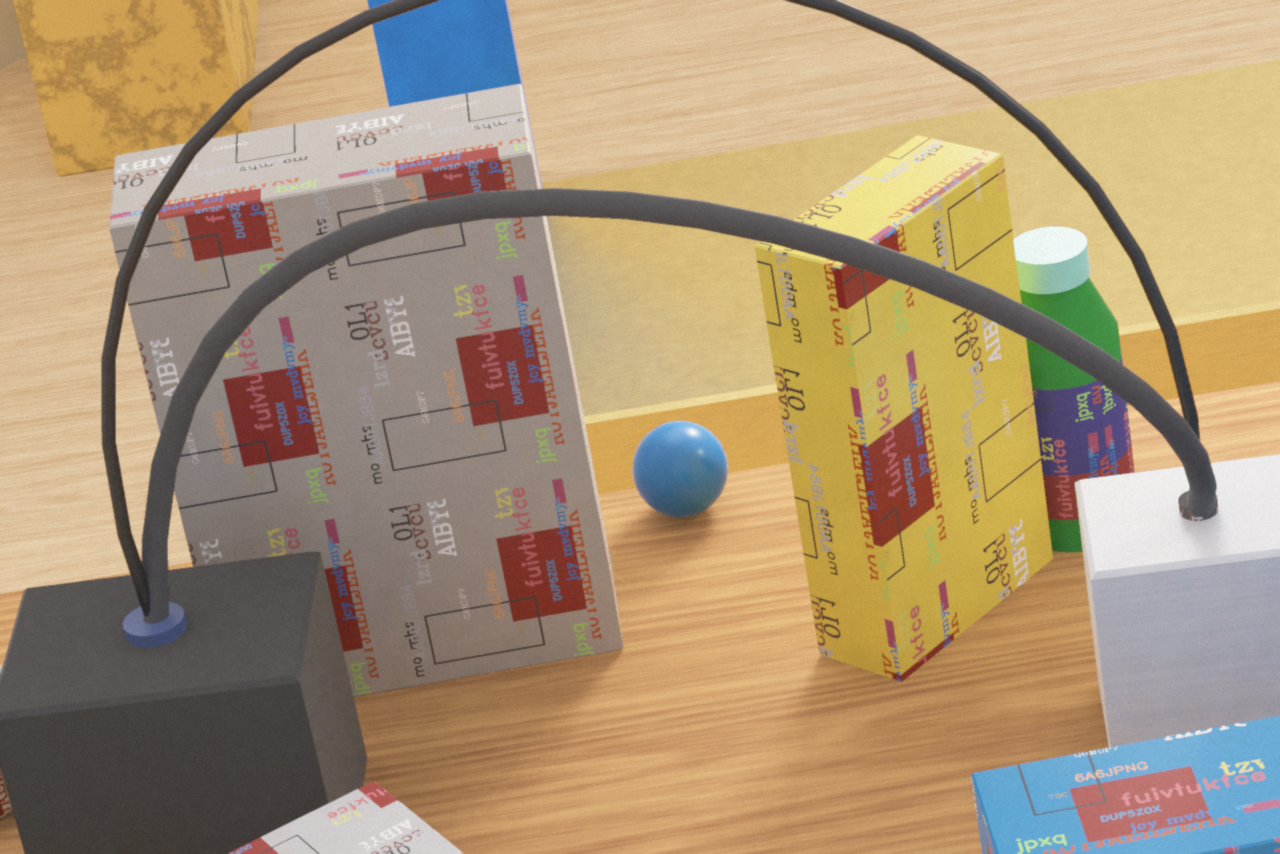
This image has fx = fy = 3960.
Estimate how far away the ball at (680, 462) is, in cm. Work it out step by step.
Physical size ≈ 3.9 cm
Opposite edges: (680, 421), (680, 516)
Apparent size = 516 - 421 = 95 px
Distance from the camera = focal length × physical size / apparent size = 3960 × 3.9 / 95 = 162.6 cm
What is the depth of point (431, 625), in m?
1.530
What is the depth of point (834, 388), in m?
1.438
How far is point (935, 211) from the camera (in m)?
1.440
